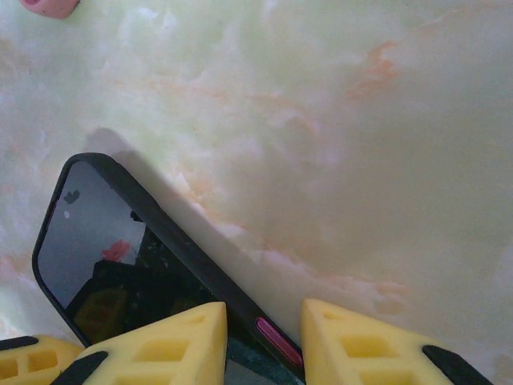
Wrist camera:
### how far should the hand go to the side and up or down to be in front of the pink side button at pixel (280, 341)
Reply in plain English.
To center the pink side button at pixel (280, 341) on the tool axis, the gripper moves 0.005 m right and 0.008 m down.

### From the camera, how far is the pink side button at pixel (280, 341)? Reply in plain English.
The depth at the pink side button at pixel (280, 341) is 0.094 m.

